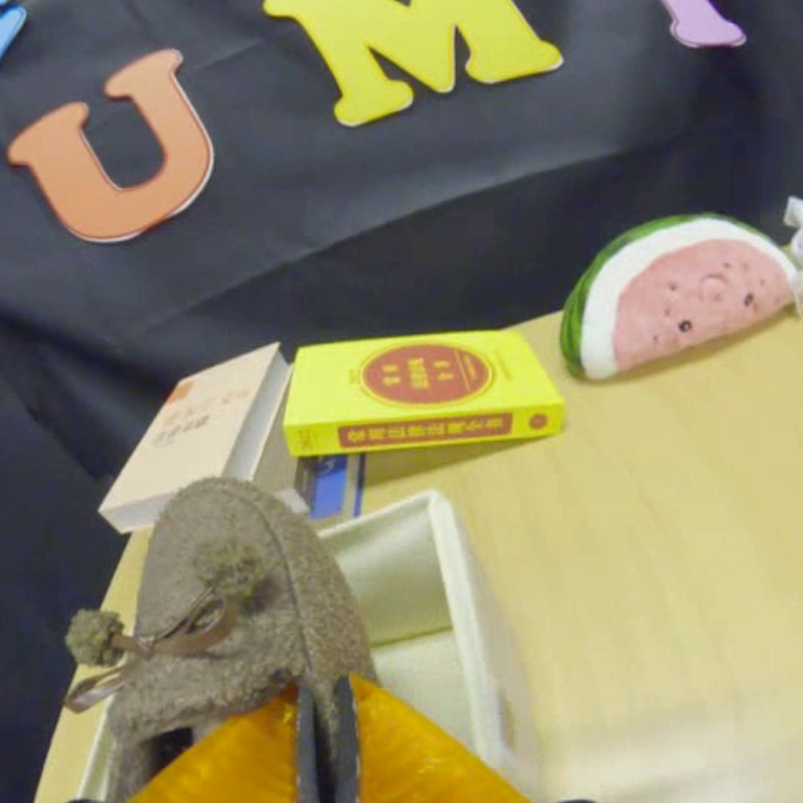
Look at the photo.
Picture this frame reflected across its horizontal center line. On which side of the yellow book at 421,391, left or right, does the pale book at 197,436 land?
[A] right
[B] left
B
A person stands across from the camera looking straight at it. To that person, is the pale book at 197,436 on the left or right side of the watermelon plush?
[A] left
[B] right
B
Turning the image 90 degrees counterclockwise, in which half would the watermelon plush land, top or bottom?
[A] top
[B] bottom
A
